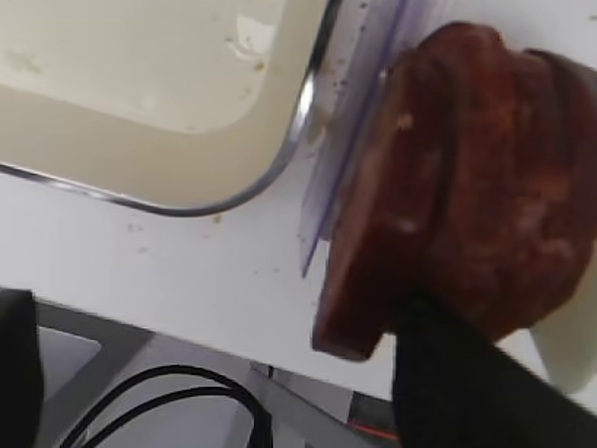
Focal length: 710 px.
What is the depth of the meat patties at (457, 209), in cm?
12.2
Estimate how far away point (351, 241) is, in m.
0.124
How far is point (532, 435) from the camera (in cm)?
7.6
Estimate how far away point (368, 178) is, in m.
0.123
